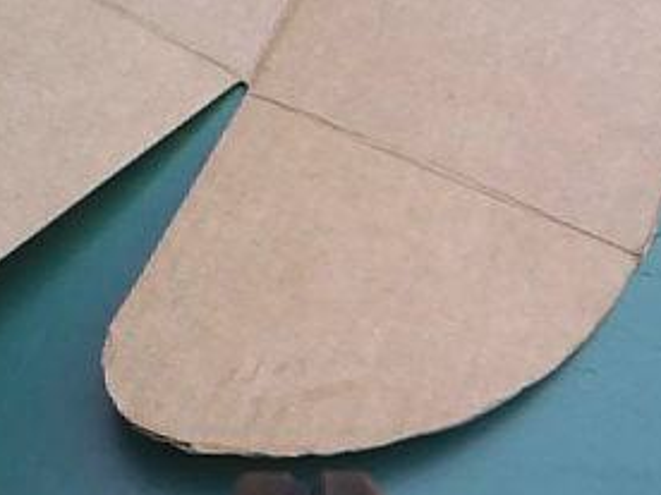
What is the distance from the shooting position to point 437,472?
22.6cm

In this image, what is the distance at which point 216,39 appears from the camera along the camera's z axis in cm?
27.1

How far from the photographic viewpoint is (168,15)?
0.272 m

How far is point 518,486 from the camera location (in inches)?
8.89

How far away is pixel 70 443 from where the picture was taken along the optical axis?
228 mm

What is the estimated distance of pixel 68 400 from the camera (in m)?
0.231
